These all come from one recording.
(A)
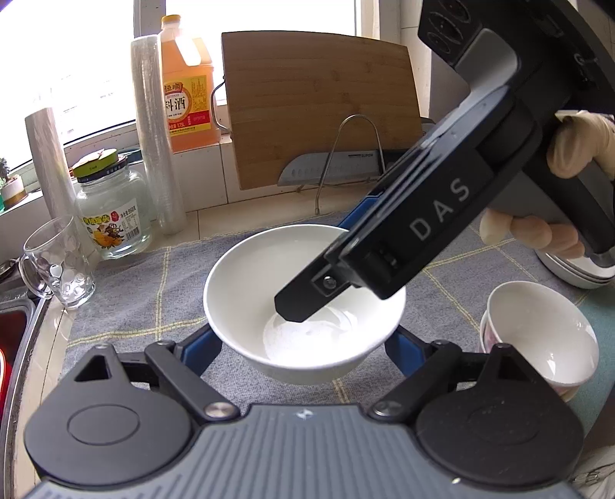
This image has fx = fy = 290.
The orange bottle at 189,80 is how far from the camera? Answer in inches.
around 14 in
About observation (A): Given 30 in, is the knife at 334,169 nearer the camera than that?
yes
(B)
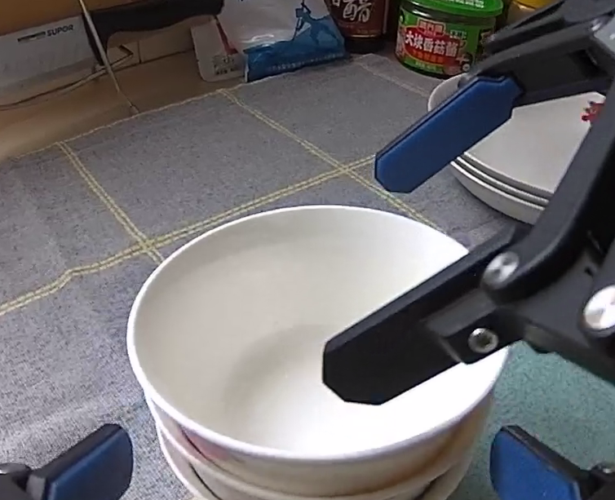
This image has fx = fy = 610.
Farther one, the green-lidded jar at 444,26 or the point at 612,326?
the green-lidded jar at 444,26
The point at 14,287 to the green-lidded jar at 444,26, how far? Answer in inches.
around 17 in
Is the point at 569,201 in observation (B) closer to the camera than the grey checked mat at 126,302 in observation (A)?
yes
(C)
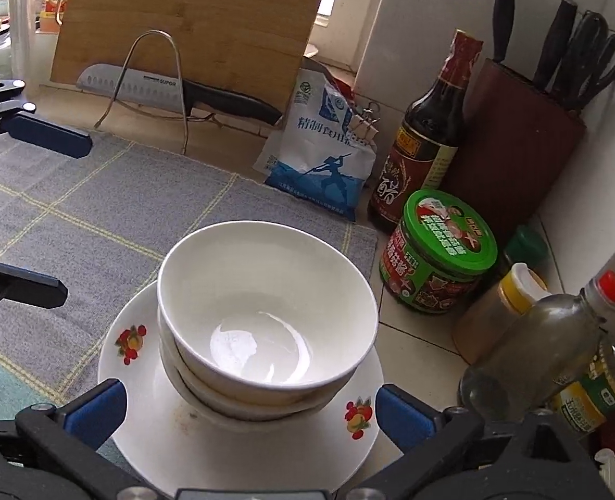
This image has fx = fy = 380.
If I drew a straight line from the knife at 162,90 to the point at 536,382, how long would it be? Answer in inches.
around 20 in
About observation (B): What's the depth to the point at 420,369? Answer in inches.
around 5 in
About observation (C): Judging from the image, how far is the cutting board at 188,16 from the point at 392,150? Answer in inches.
around 12 in
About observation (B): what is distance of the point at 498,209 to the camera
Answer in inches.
around 15 in
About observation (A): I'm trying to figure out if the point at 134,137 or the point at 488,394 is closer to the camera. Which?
the point at 488,394
